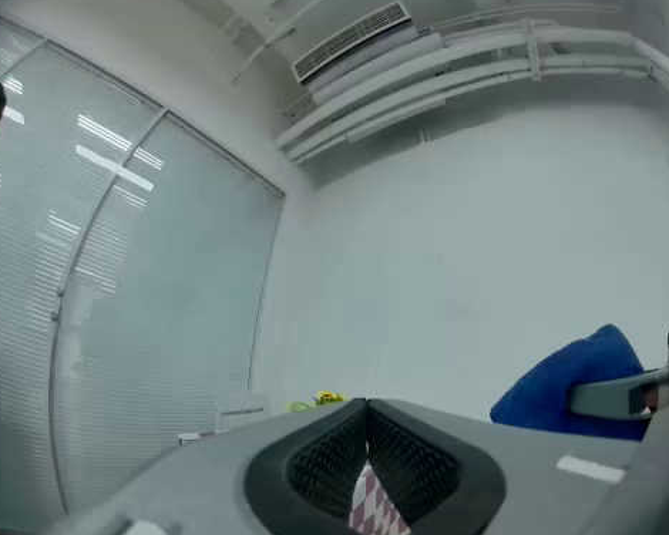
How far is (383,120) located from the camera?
1.408m

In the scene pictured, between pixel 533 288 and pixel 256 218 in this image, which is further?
pixel 256 218

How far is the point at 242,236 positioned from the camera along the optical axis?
1.434m

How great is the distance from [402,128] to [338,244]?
46.42 inches

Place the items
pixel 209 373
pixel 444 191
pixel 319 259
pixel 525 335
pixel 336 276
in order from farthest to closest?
1. pixel 319 259
2. pixel 336 276
3. pixel 444 191
4. pixel 209 373
5. pixel 525 335

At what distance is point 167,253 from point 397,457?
53.35 inches

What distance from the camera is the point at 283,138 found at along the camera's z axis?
1.702m

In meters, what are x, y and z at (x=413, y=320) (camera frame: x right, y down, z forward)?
(0.392, 0.264, 0.997)

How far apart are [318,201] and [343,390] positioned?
61.89 inches

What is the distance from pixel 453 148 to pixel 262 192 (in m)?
1.403

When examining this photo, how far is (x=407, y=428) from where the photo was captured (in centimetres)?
6.6

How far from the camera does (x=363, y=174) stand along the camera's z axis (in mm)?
1709

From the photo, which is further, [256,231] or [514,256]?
[256,231]

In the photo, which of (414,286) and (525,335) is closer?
(525,335)

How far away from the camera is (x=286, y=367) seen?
142.0 cm

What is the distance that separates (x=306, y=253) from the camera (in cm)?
174.9

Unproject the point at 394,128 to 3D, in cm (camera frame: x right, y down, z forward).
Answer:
(50.0, -125.6, 173.3)

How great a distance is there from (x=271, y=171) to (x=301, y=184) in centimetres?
32.6

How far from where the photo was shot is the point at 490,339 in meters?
0.737

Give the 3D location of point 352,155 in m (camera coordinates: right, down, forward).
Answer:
(0.145, -1.053, 1.935)

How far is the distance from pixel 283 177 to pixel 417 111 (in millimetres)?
1156

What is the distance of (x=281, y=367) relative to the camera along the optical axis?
1407 millimetres

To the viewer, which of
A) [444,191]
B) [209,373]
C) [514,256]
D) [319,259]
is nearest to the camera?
[514,256]
